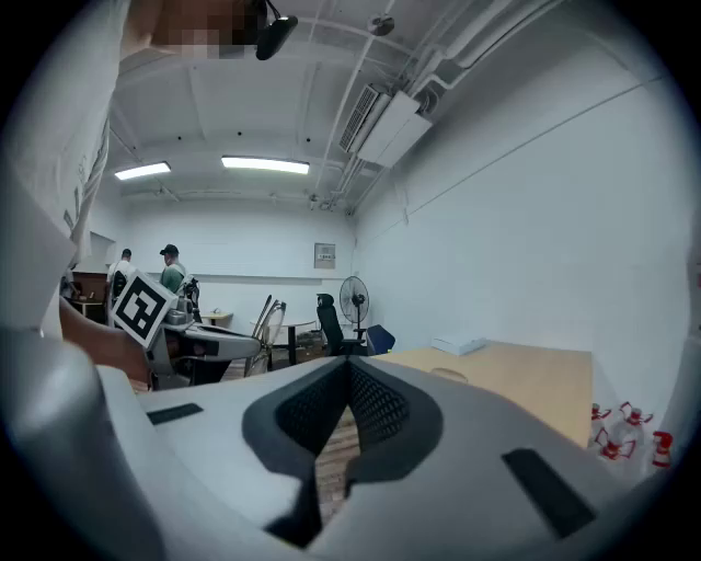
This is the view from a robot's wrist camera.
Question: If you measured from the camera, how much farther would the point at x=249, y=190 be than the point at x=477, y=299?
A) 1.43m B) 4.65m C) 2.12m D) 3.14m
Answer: A

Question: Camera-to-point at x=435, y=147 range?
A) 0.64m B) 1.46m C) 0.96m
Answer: B

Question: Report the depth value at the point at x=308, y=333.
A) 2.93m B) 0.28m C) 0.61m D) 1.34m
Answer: A

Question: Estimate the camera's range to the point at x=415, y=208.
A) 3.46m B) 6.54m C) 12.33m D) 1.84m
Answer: D

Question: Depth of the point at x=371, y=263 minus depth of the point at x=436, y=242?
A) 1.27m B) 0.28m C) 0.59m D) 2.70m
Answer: A

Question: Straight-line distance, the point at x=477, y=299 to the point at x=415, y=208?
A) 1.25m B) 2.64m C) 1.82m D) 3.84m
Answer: A

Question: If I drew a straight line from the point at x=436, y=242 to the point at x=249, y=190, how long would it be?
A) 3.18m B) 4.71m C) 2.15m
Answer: A

